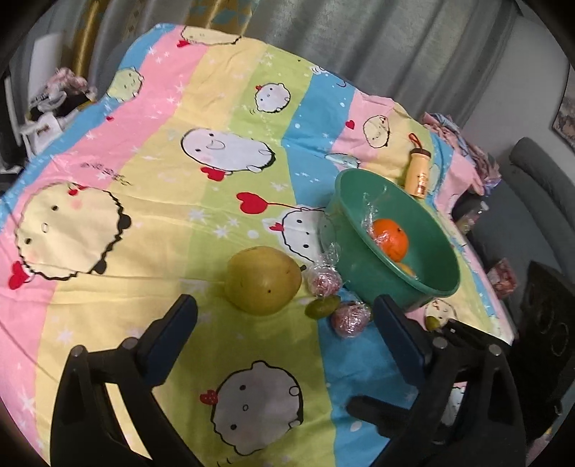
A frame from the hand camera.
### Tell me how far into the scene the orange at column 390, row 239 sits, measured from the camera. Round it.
It's about 26cm away.

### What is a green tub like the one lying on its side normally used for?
It is normally used for holding or carrying things.

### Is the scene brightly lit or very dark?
Brightly lit

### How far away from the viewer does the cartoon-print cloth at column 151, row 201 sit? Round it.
20cm or so.

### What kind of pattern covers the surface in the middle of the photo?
It has pastel stripes with white cartoon animal faces and small red hearts.

